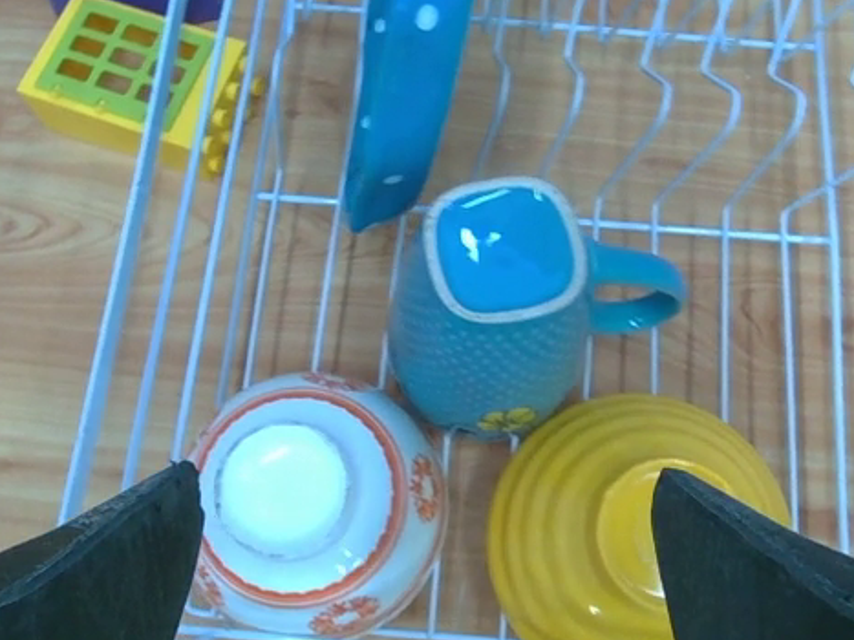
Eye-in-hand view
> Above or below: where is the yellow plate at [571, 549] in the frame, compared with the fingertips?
below
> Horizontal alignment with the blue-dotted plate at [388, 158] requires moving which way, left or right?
left
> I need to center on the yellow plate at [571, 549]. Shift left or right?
right
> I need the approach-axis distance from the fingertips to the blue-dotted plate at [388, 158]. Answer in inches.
5.7 in
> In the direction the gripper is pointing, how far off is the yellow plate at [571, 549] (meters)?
0.057 m
